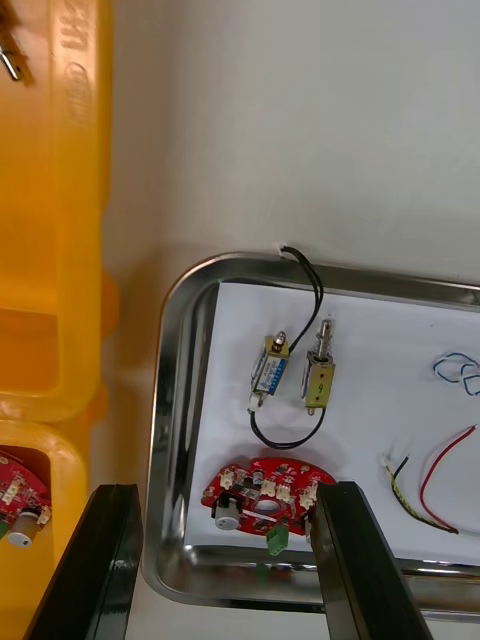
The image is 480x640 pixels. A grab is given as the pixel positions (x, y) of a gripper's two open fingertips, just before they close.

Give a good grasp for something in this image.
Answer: [[231, 377], [287, 388]]

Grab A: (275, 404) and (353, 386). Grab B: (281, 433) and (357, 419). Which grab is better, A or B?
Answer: A

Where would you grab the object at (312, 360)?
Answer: [[304, 421], [342, 304]]

